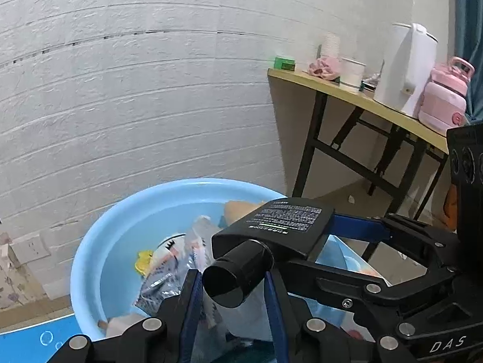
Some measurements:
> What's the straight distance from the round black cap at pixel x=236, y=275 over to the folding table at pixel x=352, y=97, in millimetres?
approx. 567 mm
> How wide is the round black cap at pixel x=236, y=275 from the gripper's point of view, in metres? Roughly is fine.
approx. 0.02 m
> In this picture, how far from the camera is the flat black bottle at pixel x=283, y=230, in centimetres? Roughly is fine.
approx. 13 cm
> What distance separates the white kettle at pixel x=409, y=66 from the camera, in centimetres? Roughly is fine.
approx. 33 cm
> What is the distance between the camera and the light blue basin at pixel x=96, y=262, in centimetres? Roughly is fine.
approx. 22 cm
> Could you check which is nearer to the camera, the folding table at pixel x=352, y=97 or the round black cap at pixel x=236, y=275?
the round black cap
